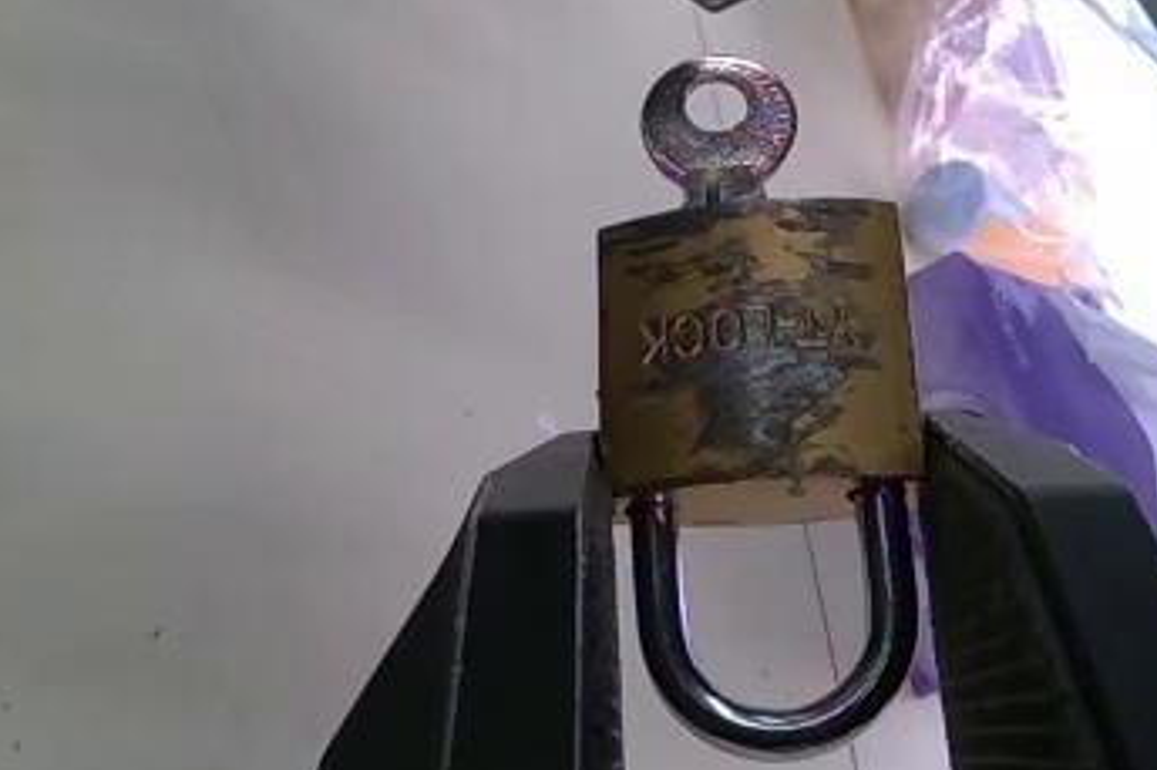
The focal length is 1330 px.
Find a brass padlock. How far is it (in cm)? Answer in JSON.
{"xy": [758, 398], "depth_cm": 9.6}
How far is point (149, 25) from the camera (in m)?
0.264
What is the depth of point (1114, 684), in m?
0.065
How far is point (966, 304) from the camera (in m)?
0.352
